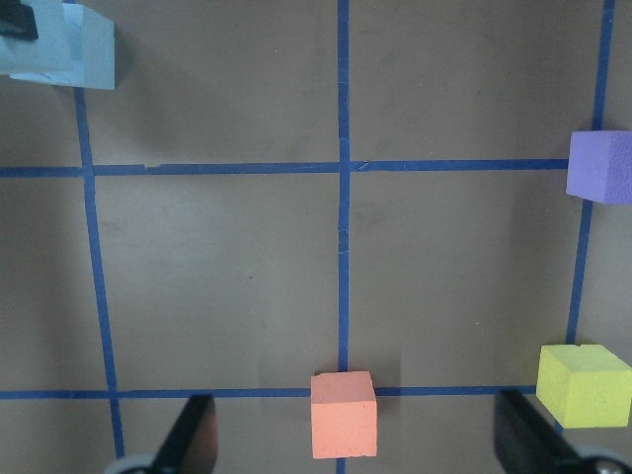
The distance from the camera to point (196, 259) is 45.7 cm.
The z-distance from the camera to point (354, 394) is 43.8 cm.
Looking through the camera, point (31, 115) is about 42.7 cm away.
